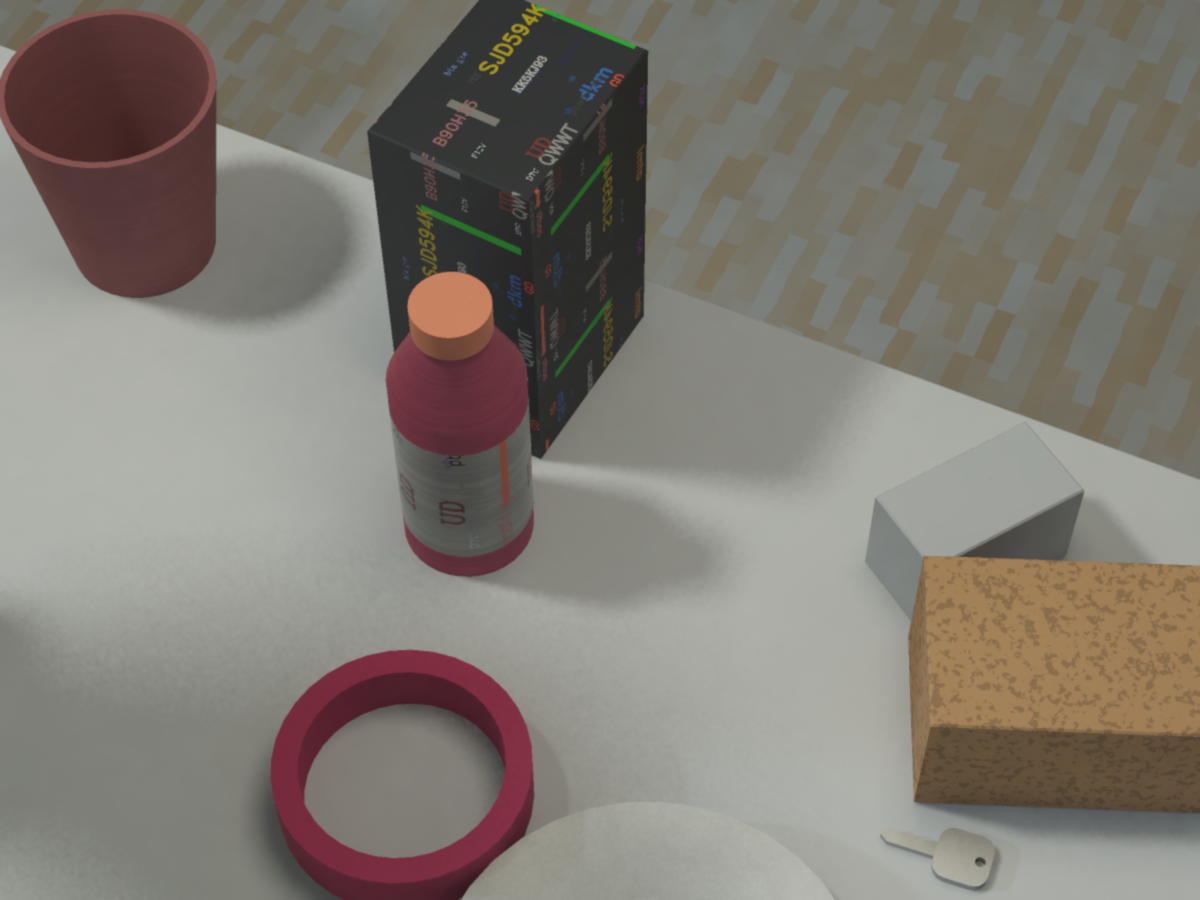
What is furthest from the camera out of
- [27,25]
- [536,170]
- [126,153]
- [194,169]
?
[27,25]

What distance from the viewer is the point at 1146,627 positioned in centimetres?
86.3

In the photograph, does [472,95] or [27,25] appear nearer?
[472,95]

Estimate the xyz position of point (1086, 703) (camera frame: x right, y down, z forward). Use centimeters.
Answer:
(17.2, 8.9, 84.5)

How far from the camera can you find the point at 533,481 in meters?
0.973

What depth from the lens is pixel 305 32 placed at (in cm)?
245.2

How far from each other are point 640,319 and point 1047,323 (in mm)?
1274

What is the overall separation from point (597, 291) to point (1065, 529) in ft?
0.677

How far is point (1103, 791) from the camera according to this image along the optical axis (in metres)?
0.874

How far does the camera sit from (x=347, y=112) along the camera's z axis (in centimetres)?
238.7

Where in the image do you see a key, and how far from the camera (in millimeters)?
(950, 855), 872 millimeters

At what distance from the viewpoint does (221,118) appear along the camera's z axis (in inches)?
93.83

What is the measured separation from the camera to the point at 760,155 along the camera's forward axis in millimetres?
2351

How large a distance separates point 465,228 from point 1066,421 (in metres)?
1.365

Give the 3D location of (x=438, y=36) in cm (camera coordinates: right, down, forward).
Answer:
(-16.5, -42.3, 244.8)

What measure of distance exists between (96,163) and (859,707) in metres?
0.366

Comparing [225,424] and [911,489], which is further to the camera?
[225,424]

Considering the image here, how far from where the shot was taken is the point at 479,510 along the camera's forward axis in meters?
0.910
